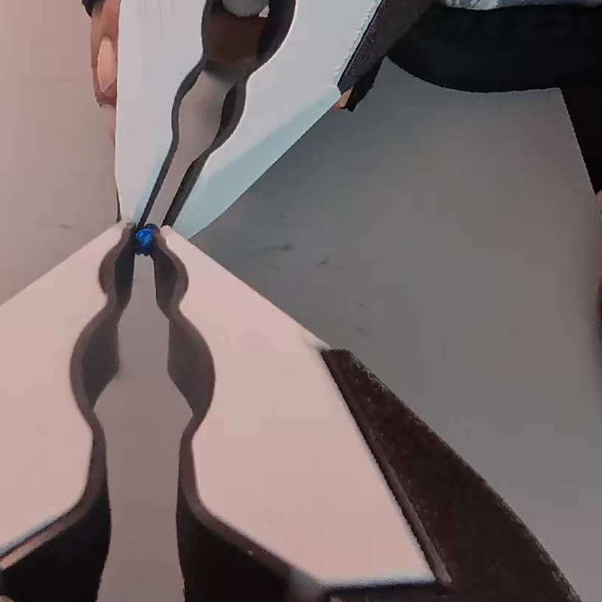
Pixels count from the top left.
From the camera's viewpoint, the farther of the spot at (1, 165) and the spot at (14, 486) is the spot at (1, 165).
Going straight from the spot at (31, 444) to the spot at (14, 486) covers 0.3in.
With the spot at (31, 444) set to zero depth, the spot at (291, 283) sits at 6.3in.
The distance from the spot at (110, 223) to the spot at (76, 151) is 1.5in.
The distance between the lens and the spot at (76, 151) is 8.8in.
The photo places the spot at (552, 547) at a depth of 8.6in.
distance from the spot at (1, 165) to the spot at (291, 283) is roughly 4.8in
